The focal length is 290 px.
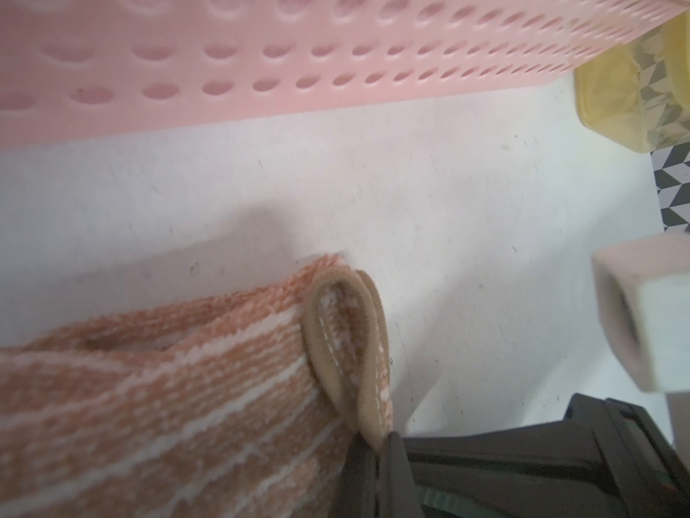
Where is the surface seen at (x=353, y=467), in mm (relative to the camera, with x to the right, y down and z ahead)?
(2, 50, 72)

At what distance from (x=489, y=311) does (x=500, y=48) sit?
120 mm

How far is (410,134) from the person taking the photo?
0.475 feet

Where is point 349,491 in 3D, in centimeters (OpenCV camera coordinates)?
(0.1, 4.9, 6.4)

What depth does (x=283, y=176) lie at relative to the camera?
0.109m

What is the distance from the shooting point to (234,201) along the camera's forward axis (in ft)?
0.329

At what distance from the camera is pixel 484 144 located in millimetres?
176

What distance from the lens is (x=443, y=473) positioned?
0.099 meters

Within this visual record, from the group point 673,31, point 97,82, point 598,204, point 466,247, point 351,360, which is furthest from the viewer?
point 598,204

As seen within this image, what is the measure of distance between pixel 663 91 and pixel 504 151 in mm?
125

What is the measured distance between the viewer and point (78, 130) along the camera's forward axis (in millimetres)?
78

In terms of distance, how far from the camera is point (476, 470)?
9.8 centimetres

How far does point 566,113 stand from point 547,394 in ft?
0.672

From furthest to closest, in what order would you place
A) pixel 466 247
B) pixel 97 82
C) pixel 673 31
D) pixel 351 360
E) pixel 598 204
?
1. pixel 598 204
2. pixel 673 31
3. pixel 466 247
4. pixel 351 360
5. pixel 97 82

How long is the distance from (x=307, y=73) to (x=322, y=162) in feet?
0.109

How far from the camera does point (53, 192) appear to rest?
0.258 ft

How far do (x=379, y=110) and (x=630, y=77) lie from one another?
21.1 centimetres

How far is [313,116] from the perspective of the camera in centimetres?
11.8

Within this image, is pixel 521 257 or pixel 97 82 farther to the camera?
pixel 521 257

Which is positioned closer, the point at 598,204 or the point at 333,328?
the point at 333,328

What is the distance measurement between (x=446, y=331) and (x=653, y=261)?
88 millimetres

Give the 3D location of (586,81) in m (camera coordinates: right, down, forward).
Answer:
(0.192, -0.132, 0.235)

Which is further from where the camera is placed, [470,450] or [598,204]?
[598,204]
